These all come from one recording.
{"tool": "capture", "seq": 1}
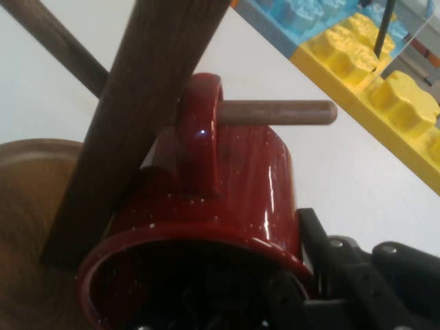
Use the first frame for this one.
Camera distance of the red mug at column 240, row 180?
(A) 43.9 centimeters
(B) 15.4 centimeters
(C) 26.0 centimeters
B
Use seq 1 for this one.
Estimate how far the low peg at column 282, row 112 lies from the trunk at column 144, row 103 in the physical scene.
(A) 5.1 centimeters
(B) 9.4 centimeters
A
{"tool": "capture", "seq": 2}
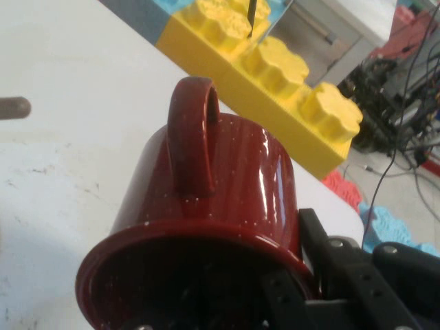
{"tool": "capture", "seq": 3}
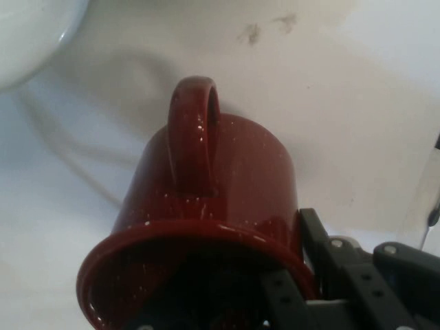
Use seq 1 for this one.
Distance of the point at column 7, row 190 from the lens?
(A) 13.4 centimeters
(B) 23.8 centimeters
B
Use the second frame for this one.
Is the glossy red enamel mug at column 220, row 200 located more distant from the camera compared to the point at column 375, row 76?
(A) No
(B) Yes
A
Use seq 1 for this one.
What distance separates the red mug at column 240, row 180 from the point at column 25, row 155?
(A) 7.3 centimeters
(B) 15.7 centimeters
B
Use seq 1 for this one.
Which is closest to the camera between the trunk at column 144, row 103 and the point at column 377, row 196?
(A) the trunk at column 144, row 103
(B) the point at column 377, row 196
A
